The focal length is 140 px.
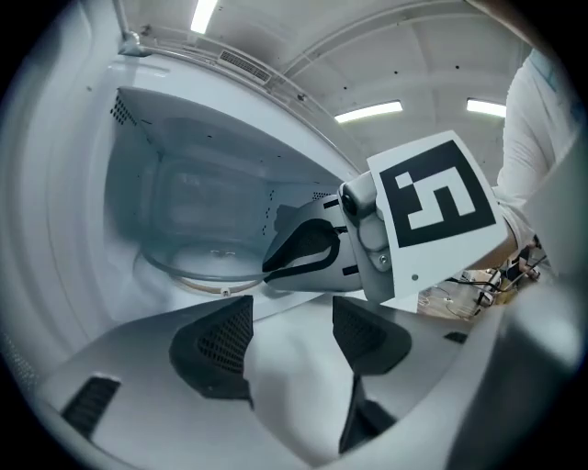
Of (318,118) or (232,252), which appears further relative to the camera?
(318,118)

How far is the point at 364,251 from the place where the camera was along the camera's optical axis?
11.5 cm

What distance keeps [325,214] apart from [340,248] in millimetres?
37

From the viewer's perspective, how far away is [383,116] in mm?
2138

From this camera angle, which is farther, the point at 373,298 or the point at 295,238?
the point at 295,238

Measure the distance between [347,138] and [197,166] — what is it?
14.437ft

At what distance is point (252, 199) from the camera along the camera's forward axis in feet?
1.24

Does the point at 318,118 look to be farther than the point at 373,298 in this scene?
Yes

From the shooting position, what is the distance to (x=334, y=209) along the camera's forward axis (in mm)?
134

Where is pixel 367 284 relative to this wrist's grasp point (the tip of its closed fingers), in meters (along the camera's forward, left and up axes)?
(0.001, -0.057, 0.008)

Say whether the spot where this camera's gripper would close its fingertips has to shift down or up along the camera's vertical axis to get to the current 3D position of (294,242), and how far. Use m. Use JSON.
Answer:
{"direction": "up", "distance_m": 0.043}

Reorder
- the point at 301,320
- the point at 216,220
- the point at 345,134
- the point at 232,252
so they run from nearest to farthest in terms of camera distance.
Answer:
1. the point at 301,320
2. the point at 232,252
3. the point at 216,220
4. the point at 345,134

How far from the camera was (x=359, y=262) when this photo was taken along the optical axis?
0.378 feet

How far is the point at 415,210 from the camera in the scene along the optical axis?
0.245 feet

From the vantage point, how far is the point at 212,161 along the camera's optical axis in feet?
0.85

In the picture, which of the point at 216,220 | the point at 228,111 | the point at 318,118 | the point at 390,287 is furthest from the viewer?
the point at 318,118

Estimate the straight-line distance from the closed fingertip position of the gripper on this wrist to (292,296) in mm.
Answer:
107

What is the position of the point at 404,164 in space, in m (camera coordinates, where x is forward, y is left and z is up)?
(0.081, -0.082, 0.051)

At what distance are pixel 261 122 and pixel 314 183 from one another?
16.8cm

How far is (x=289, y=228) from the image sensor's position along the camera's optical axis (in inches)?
5.91

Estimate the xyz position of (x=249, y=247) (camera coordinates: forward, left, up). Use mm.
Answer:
(333, 111, -35)

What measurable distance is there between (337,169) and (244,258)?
0.762 ft

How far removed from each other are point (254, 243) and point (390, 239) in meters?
0.33

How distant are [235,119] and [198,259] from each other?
22.4cm

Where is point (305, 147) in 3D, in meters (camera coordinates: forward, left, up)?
(0.129, -0.012, 0.088)

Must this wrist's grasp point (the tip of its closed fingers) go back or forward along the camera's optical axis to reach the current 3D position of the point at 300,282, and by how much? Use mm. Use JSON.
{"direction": "forward", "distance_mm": 25}

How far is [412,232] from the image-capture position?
2.99 inches
